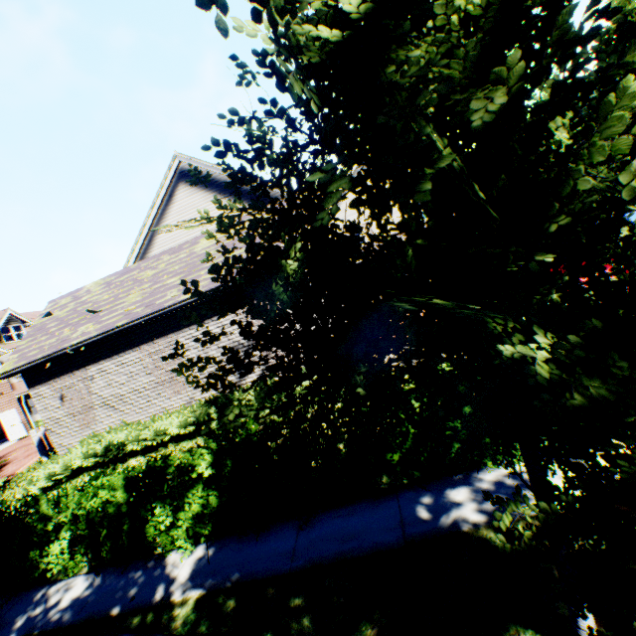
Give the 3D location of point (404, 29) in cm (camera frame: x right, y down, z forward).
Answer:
(46, -154, 170)

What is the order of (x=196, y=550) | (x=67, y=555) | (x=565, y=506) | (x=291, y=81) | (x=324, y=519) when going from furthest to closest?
(x=67, y=555)
(x=196, y=550)
(x=324, y=519)
(x=565, y=506)
(x=291, y=81)

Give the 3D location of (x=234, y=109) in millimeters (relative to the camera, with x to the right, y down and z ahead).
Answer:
(-517, -1282, 1958)

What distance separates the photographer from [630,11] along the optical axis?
7.31 feet

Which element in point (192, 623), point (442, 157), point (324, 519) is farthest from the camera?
point (324, 519)

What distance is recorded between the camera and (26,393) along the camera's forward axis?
2556 centimetres

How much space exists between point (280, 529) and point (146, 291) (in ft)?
27.3

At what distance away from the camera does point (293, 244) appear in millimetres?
1940

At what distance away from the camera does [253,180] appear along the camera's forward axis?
6.55 feet

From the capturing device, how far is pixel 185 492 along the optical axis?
18.6 ft

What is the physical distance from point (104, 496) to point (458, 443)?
6374mm

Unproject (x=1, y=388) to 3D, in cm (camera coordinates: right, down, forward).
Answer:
(-2421, 536, 2433)

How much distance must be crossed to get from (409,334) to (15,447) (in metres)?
30.3

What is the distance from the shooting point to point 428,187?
1217mm

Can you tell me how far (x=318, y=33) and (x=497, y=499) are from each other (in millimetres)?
2607

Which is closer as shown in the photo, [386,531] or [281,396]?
[386,531]

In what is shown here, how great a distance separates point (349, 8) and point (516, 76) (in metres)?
0.70

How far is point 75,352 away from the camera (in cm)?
1017

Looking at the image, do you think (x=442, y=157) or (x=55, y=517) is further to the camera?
(x=55, y=517)

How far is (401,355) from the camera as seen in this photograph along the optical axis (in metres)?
2.26

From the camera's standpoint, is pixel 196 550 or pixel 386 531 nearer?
pixel 386 531

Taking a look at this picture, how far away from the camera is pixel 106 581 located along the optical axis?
6016mm

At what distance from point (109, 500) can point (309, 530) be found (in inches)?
155
